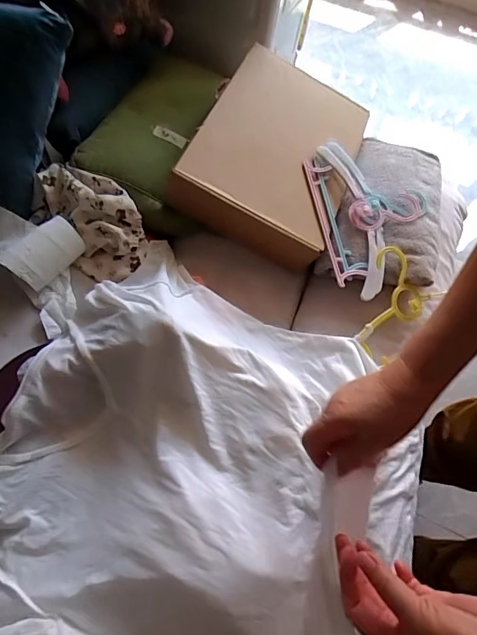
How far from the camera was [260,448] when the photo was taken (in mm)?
509

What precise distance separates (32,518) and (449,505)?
0.958 meters

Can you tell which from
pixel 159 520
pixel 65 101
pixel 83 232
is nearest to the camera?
pixel 159 520

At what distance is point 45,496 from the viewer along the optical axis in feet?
1.592

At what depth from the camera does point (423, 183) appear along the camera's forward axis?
0.717 metres

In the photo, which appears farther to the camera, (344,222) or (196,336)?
(344,222)

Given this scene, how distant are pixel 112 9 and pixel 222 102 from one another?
0.806 feet

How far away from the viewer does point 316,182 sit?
67.5 cm

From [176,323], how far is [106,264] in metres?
0.199

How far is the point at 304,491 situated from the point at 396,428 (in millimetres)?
165

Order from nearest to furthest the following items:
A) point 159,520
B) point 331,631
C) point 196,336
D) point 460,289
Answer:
point 460,289 → point 331,631 → point 159,520 → point 196,336

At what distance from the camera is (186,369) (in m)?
0.520

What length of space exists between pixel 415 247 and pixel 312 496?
1.292 feet

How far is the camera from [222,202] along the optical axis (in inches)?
24.26

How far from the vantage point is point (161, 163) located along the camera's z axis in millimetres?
725

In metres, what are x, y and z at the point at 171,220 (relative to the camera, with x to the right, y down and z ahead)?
(-0.112, -0.161, 0.674)

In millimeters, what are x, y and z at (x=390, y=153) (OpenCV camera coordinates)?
(277, -301, 757)

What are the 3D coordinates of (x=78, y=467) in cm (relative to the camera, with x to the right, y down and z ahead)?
(-19.6, 18.2, 50.7)

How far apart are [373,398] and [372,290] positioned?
272 millimetres

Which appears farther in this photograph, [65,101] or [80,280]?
[65,101]

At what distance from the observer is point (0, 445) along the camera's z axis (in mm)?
494

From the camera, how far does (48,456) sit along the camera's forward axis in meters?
0.506

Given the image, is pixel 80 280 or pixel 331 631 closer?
pixel 331 631
